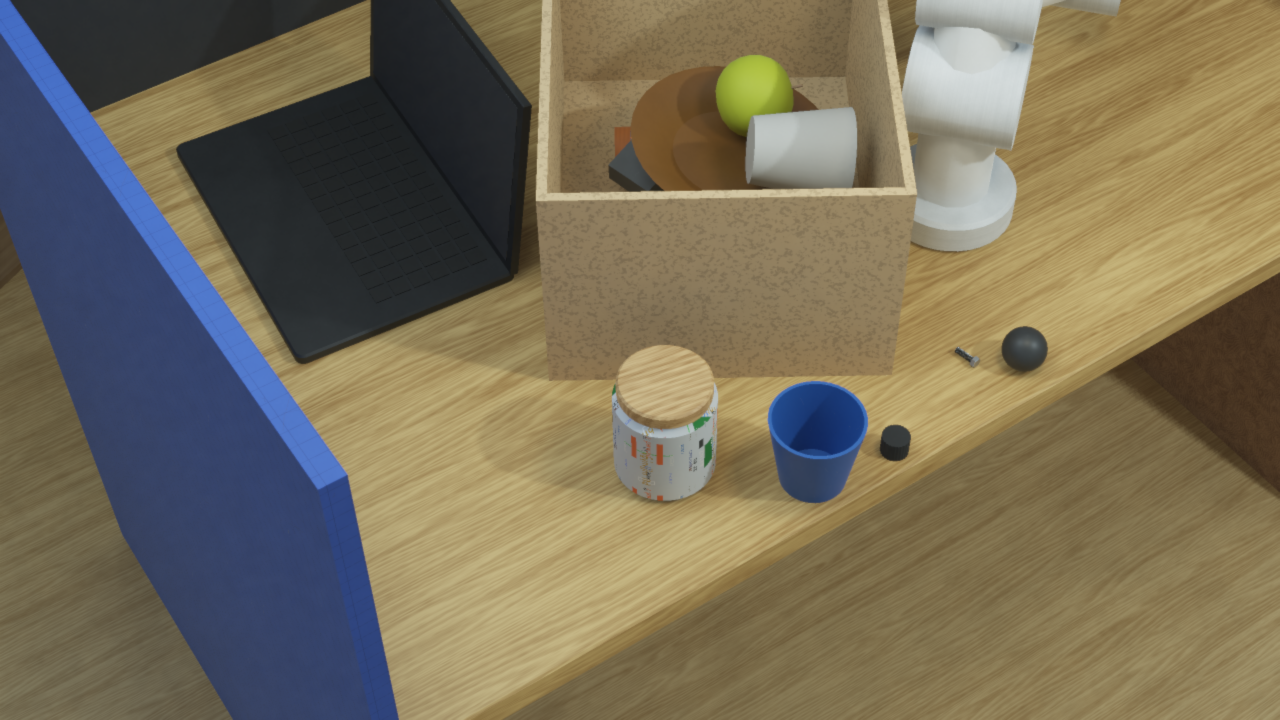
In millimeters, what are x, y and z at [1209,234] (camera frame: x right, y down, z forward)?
(530, -117, 1768)

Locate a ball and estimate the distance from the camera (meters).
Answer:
(1024,348), 1.632 meters

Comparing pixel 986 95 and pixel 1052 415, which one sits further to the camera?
pixel 1052 415

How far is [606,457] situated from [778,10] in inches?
20.26

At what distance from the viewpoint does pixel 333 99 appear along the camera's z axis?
1.885 metres

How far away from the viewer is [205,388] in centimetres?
132.7

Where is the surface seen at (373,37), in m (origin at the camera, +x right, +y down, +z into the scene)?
(-0.262, -0.317, 1.867)

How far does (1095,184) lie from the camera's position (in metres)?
1.813

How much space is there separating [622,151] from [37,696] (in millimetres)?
1015

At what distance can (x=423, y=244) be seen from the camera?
68.97 inches

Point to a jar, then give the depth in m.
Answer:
(664,422), 1.494 m

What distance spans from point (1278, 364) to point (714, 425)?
1.029 m

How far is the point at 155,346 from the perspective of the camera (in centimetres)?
144.1

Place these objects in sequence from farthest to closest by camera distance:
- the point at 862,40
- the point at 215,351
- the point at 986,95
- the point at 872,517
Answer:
the point at 872,517 > the point at 862,40 > the point at 986,95 > the point at 215,351

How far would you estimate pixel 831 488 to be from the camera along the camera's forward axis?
1554 millimetres

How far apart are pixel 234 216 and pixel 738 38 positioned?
52.0 cm

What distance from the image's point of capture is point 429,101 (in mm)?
1782

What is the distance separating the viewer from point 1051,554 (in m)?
2.331

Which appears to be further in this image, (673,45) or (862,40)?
(673,45)
